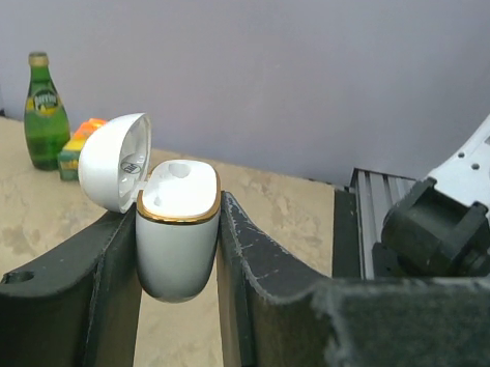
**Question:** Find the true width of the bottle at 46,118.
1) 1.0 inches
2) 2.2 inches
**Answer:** 2

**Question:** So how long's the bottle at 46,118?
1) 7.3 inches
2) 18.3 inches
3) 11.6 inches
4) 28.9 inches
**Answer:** 1

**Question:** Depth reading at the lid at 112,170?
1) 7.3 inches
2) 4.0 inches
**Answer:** 2

